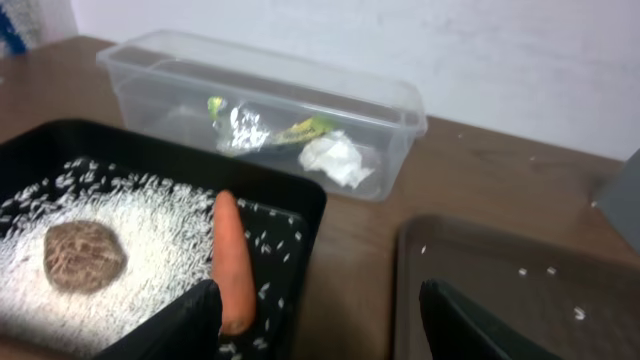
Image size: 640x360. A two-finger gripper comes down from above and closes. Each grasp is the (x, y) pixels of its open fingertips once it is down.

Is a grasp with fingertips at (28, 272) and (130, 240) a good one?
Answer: Yes

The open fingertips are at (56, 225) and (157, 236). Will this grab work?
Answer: No

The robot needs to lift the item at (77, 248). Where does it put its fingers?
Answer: [[26, 284], [133, 244]]

